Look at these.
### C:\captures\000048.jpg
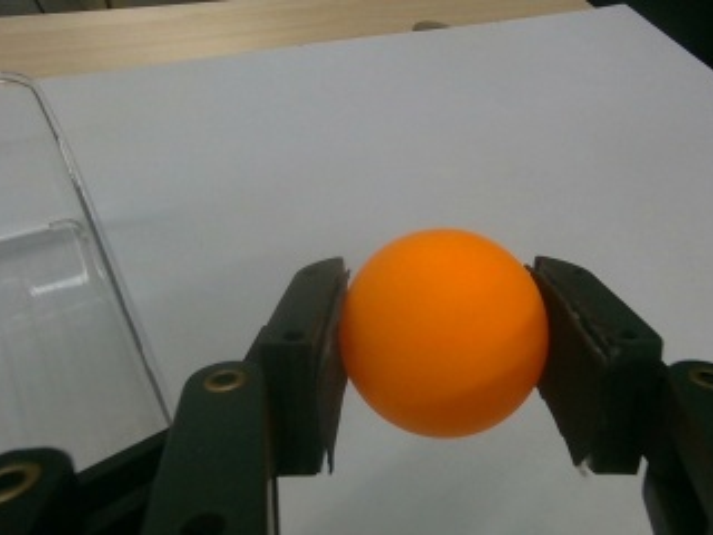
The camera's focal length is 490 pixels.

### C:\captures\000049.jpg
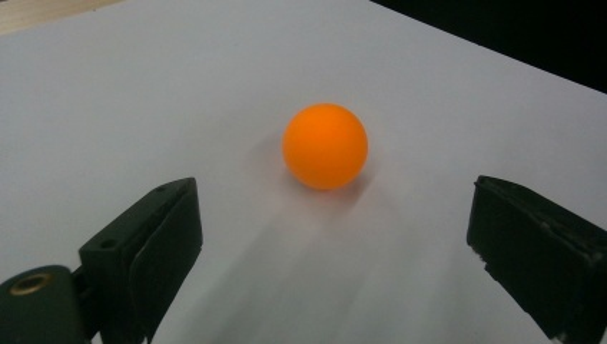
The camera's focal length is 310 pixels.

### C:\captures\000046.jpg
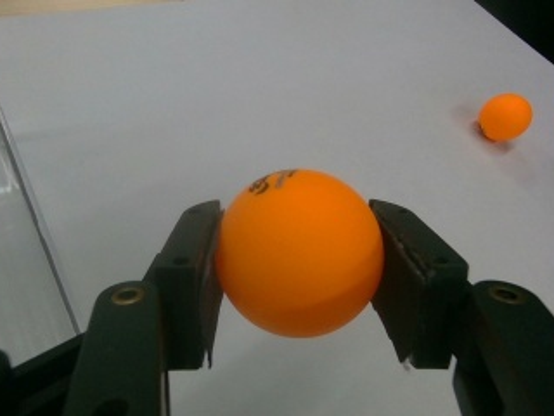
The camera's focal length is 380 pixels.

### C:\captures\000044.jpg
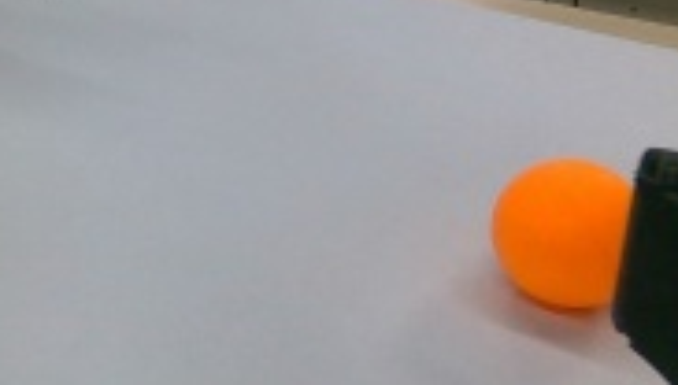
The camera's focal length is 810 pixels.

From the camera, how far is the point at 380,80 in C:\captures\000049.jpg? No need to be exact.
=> about 221 millimeters
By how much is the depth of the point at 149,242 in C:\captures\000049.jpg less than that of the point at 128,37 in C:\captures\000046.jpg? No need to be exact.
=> 227 millimeters
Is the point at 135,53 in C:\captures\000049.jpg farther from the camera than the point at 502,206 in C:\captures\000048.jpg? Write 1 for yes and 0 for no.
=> 0
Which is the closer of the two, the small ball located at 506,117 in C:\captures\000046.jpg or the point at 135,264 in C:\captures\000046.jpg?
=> the point at 135,264 in C:\captures\000046.jpg
